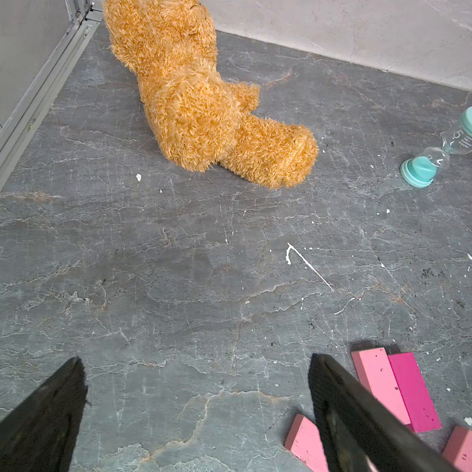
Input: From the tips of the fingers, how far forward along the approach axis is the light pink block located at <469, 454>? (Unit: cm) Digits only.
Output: 5.9
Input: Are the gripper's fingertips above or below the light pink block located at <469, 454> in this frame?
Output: above
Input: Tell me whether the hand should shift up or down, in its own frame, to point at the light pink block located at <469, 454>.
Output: down
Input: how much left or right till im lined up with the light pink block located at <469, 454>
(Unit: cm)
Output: 23.6 to the right
